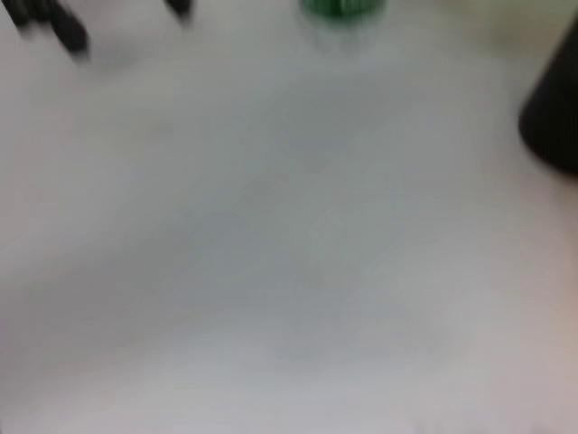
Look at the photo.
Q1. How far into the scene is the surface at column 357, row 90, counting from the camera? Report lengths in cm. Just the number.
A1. 38.2

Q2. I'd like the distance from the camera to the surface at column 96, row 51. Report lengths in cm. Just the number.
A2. 40.6

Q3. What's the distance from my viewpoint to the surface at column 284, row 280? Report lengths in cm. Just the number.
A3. 31.4

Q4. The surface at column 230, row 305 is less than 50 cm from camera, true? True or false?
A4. true

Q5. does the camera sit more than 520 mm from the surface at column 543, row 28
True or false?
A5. false

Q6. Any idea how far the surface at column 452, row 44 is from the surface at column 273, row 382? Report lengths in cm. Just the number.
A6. 27.2

